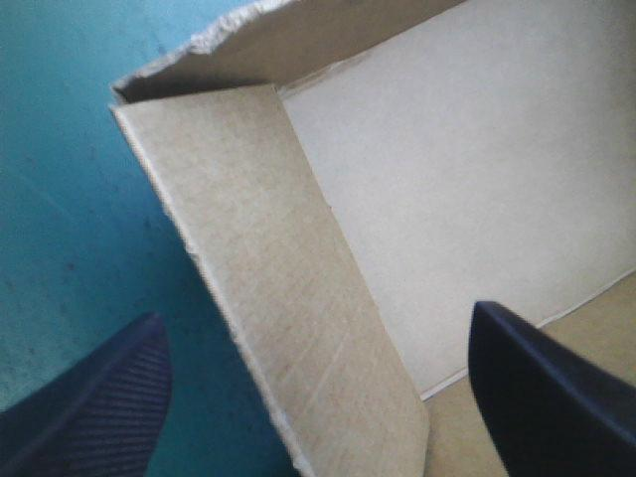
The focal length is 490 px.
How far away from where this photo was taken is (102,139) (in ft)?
0.74

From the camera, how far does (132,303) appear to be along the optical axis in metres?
0.23

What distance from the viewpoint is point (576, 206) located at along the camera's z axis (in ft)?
0.88

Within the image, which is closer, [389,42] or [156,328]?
[156,328]

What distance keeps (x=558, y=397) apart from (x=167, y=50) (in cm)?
21.3

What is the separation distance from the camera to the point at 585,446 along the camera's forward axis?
7.3 centimetres

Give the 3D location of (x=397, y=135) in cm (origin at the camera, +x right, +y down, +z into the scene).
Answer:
(4.3, -4.0, 24.9)

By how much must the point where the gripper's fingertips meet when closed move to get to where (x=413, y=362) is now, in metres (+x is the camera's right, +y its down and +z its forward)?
(0.050, 0.046, 0.136)

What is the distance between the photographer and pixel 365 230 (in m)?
0.25

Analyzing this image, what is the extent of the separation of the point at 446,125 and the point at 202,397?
0.18 m

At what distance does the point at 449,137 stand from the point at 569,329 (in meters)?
0.12

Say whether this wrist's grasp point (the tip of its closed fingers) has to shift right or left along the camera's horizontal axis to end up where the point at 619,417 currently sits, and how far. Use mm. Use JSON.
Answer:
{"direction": "right", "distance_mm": 41}

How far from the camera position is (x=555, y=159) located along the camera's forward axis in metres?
0.27

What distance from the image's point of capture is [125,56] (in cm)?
22.6

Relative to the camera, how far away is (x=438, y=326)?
258 millimetres

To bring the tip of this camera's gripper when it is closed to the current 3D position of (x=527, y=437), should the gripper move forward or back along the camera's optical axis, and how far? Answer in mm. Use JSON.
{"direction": "back", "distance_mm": 27}

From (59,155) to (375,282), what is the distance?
161mm

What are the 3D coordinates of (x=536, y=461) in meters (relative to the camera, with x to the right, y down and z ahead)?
(0.040, 0.045, 0.090)

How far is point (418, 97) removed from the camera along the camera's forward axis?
25.0cm

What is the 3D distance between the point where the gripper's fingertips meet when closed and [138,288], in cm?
14.2

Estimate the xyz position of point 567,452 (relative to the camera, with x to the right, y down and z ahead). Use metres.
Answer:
(0.040, 0.038, 0.078)

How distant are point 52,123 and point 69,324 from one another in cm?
9.2

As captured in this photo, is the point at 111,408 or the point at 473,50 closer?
the point at 111,408

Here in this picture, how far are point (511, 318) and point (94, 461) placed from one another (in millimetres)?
84
